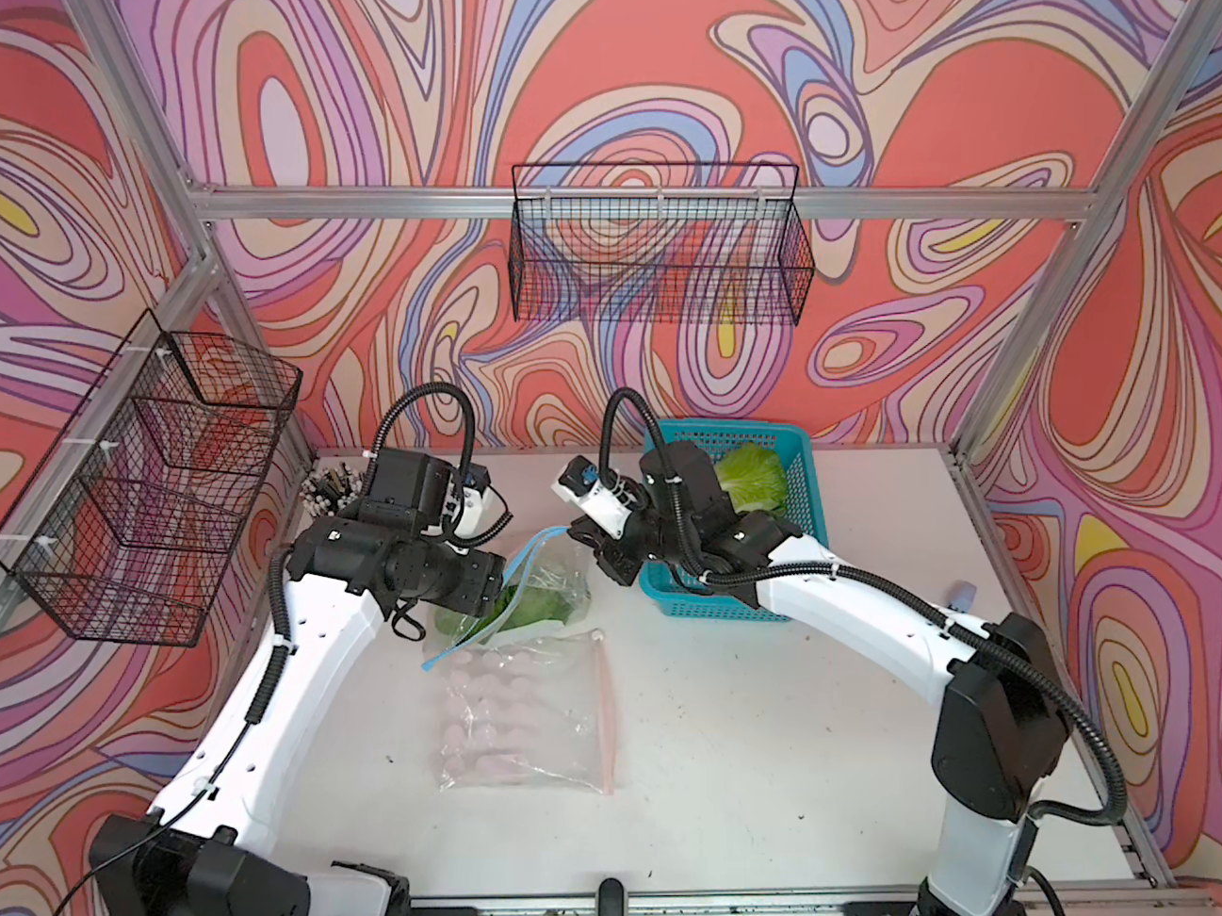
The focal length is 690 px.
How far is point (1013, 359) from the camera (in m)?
1.101
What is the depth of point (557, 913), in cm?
77.7
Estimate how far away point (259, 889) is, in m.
0.403
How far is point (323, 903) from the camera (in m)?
0.539
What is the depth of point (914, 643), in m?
0.510
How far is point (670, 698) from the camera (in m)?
0.934
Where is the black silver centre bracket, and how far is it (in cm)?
(610, 892), 73.2 cm
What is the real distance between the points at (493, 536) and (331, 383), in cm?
65.1
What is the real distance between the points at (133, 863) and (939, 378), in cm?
120.7
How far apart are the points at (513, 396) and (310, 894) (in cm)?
84.9
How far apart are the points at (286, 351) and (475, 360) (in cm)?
29.9
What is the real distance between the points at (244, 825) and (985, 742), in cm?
47.4
